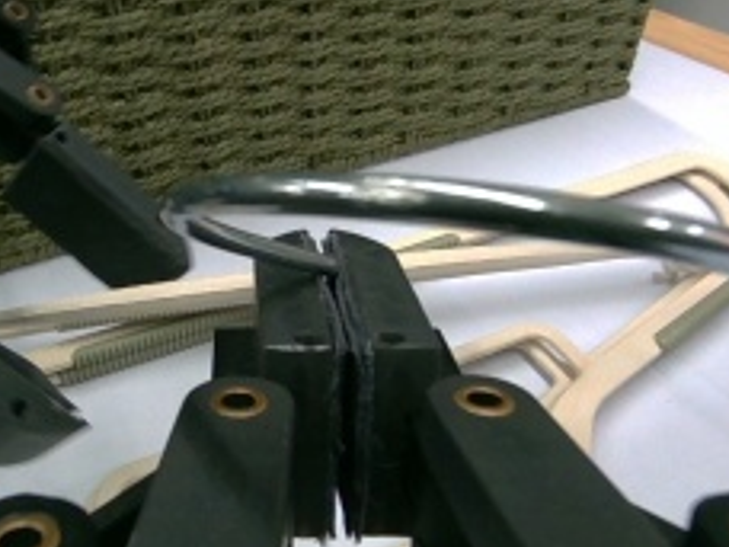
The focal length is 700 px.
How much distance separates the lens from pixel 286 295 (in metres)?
0.095

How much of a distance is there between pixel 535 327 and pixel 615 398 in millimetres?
32

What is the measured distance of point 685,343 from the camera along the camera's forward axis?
9.82 inches

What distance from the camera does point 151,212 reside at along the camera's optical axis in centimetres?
13.7

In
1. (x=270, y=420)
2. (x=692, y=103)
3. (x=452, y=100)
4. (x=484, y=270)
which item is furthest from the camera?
(x=692, y=103)

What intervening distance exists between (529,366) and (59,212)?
0.159 m

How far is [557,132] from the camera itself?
0.360 m

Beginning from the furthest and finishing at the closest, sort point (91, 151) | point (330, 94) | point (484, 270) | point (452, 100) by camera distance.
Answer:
point (452, 100), point (330, 94), point (484, 270), point (91, 151)

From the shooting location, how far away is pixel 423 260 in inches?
10.11

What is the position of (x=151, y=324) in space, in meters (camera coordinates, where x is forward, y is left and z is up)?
(0.233, 0.074, -0.018)

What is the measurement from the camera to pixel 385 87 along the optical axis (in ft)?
1.017

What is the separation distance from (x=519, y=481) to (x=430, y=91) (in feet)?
0.909

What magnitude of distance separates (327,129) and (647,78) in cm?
20.3

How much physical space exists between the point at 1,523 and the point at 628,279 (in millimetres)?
253

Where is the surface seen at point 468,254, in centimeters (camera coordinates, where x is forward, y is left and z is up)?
(26.1, -3.6, 0.7)

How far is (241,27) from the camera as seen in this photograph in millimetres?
259

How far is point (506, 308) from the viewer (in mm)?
260

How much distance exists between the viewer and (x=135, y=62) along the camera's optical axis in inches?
9.67

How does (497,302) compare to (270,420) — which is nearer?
(270,420)

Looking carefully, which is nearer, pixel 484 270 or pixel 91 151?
pixel 91 151

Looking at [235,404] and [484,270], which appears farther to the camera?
[484,270]

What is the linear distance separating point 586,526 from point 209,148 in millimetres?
245

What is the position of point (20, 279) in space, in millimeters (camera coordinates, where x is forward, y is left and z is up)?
(263, 138, -3)
